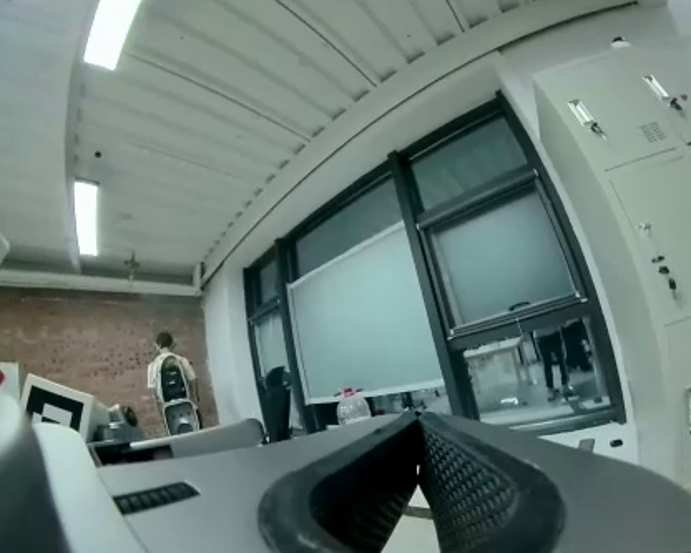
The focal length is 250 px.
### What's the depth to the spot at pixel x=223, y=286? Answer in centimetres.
Approximately 344.3 cm.

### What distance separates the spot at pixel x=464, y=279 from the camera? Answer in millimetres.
Approximately 1458 mm.

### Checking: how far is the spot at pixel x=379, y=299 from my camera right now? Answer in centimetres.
Approximately 190.8 cm.

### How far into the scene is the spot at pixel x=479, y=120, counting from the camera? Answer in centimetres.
Approximately 150.1 cm.

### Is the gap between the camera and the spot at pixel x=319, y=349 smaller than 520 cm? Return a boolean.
True

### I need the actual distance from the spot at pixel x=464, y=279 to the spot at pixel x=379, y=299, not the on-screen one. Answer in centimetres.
Approximately 68.3 cm.

